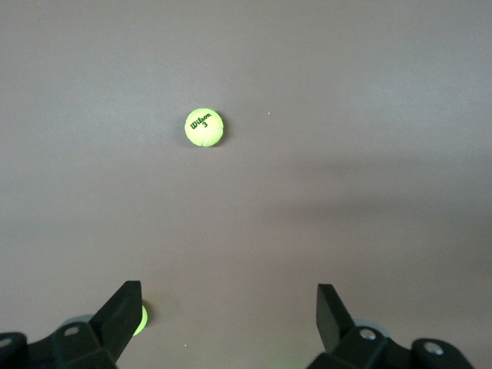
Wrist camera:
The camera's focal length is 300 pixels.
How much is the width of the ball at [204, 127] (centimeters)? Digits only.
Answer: 7
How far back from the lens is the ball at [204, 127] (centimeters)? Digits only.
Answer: 51
